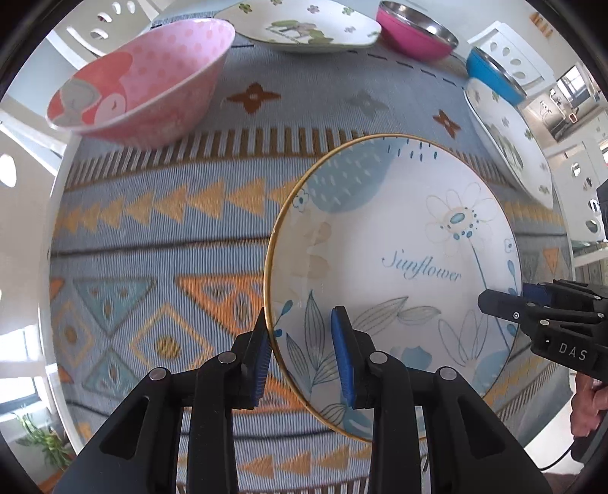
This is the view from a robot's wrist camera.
In this image, the depth of point (x=439, y=216) is roughly 15.5 cm.
The nearer to the camera, of point (x=247, y=385) and point (x=415, y=102), is point (x=247, y=385).
Point (x=342, y=269) appears at a camera distance of 14.1 cm.
The offset in depth of point (x=131, y=186) relative to point (x=231, y=385) is 6.3 cm.
The distance from the camera to point (x=188, y=211) is 13.5 cm.
The actual distance between point (x=247, y=385) and point (x=231, y=385) is close to 0.6 cm.
